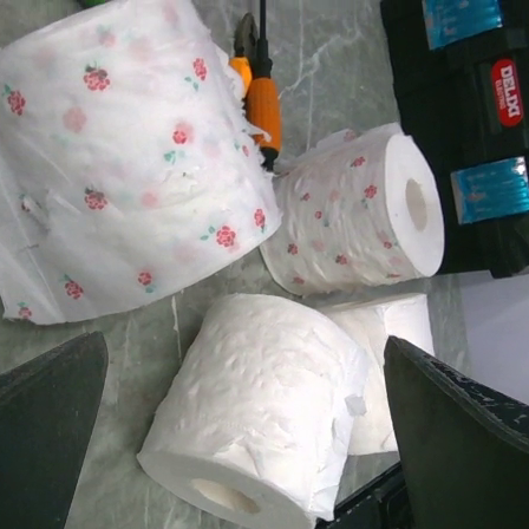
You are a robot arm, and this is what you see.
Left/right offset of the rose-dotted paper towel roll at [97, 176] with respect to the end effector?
left: 6.2 centimeters

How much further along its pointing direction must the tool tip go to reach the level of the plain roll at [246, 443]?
~1.4 centimeters

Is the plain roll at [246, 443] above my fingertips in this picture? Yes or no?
no

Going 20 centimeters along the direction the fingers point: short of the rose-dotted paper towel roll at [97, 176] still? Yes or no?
no

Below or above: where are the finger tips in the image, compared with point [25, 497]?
above

